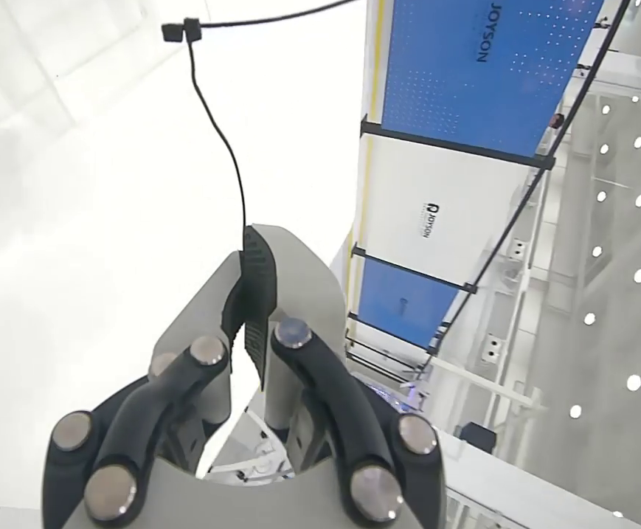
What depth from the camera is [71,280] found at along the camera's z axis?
0.654 feet

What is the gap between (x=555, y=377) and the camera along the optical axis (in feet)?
15.060

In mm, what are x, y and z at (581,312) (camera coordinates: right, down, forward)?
(3005, 541, 4577)

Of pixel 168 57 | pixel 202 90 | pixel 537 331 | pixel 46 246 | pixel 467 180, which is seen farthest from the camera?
pixel 537 331

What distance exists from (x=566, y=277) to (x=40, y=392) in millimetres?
5502

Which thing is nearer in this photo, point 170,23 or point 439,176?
point 170,23

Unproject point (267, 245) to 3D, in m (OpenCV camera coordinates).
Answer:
(-0.014, -0.005, 0.097)

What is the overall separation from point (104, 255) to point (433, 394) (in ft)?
17.441

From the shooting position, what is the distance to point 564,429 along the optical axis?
171.85 inches

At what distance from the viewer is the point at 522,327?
4.754m

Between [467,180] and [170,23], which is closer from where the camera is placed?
[170,23]

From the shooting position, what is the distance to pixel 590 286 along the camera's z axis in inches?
178.40

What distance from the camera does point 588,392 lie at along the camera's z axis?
4.255 metres

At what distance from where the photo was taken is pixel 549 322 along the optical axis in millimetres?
4722

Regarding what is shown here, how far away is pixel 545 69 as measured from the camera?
165.0cm

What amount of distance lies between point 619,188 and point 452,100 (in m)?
3.428

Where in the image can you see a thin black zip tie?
[218, 126]

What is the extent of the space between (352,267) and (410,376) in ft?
6.954
